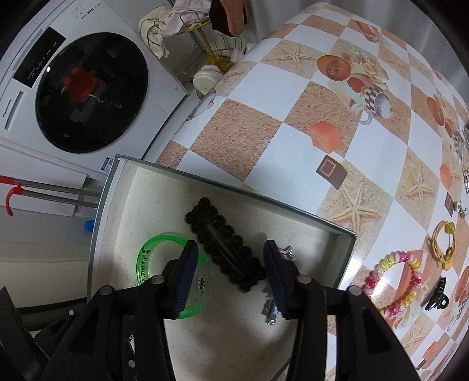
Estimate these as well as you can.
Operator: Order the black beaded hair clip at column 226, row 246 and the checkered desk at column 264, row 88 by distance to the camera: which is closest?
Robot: The black beaded hair clip
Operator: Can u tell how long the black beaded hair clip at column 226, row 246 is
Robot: 7.8 centimetres
